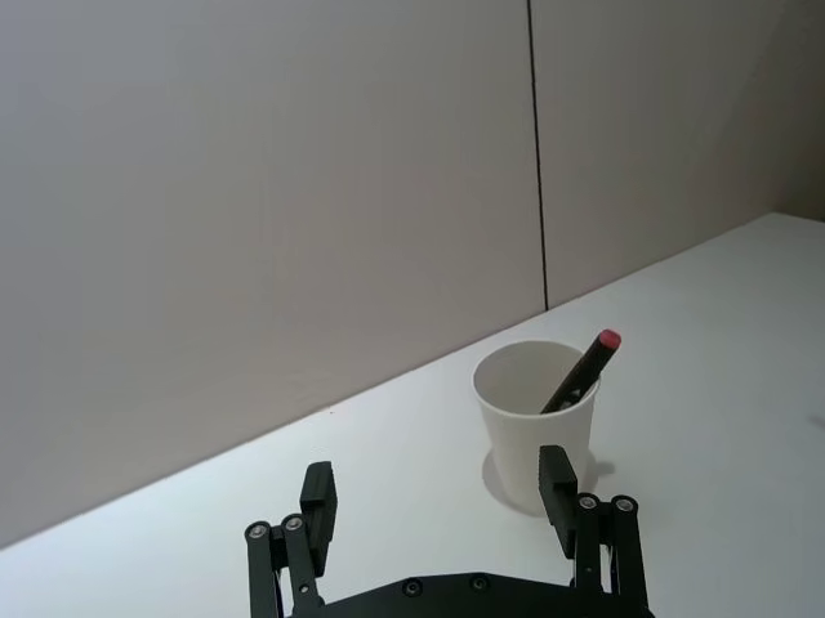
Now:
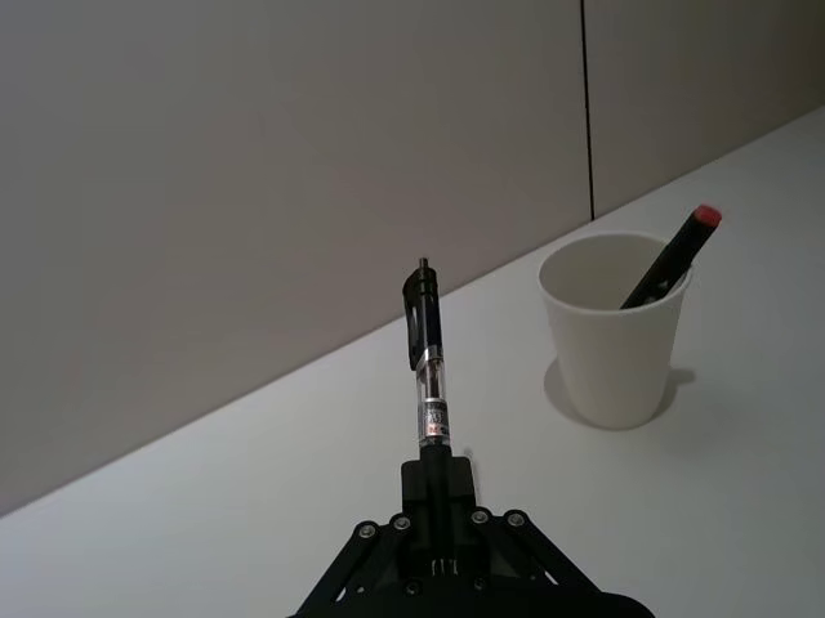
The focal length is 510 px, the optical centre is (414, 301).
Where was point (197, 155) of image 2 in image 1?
[172, 338]
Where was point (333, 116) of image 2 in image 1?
[290, 299]
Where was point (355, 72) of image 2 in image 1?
[308, 265]
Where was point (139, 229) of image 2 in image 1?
[117, 403]
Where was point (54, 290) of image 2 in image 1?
[34, 461]
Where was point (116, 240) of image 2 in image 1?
[95, 413]
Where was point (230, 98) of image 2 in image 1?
[202, 292]
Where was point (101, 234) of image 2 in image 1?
[82, 410]
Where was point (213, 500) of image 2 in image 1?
out of view
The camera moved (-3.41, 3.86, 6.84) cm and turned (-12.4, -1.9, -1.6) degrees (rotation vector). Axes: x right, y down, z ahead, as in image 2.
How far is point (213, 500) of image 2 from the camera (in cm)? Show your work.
Match in image 1: out of view, so can't triangulate
Depth ≈ 32.7 cm
